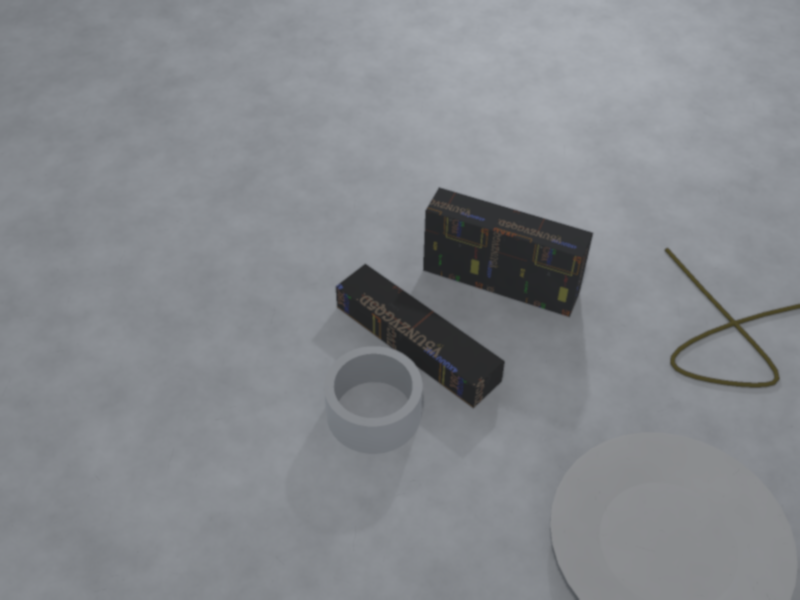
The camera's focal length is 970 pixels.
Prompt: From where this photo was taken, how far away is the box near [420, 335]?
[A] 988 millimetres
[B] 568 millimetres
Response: A

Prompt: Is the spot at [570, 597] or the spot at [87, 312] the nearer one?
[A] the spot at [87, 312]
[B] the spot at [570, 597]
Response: B

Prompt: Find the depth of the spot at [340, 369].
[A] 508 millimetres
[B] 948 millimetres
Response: B

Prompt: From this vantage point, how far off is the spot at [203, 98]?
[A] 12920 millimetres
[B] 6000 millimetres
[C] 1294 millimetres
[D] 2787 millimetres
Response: C

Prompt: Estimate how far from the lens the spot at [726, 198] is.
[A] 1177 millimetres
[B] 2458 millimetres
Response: A

